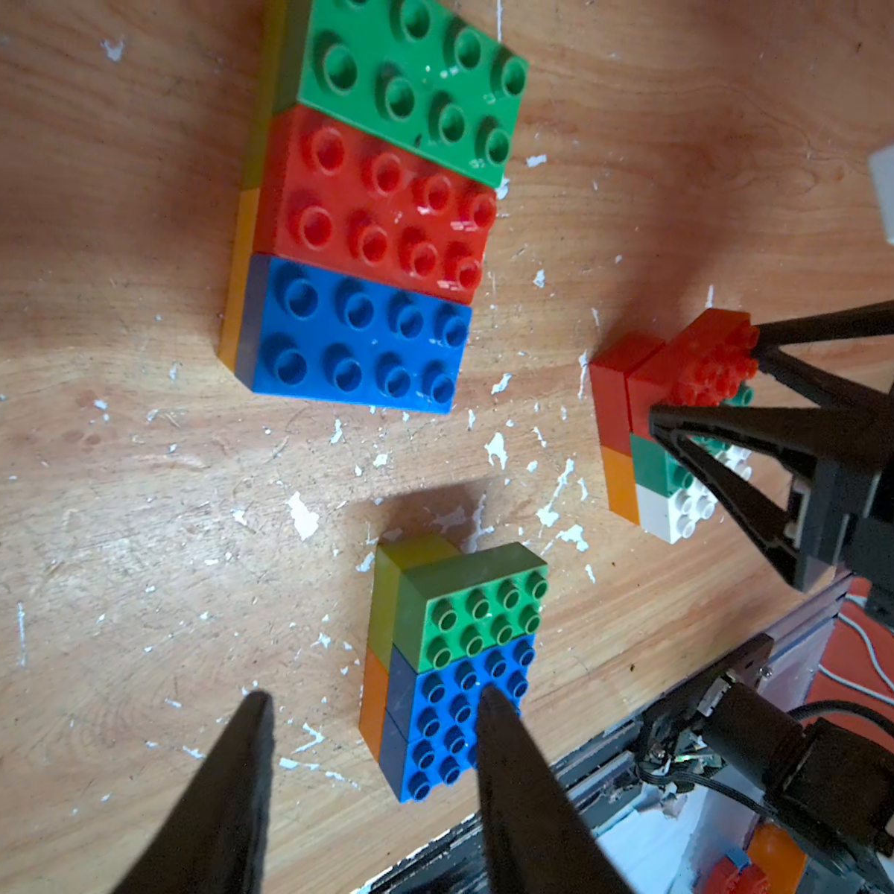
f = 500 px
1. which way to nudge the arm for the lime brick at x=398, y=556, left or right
Right.
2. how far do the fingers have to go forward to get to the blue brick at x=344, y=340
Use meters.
0.068 meters.
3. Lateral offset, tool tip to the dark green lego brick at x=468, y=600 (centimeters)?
Right by 3.6 centimeters.
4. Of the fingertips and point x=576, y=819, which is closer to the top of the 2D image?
The fingertips.
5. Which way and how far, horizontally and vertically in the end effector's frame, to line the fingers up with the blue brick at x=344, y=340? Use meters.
Left by 0.008 meters, up by 0.048 meters.
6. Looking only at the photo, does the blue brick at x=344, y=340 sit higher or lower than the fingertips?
Higher.
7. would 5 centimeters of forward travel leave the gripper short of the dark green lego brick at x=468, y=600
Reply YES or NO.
YES.
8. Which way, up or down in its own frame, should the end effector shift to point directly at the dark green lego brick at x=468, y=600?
Down.
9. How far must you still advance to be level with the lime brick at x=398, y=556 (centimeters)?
10.3 centimeters.
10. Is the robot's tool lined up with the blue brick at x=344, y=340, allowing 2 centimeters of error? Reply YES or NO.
NO.
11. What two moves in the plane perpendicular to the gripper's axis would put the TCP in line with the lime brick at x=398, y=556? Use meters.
Right by 0.011 meters, down by 0.049 meters.
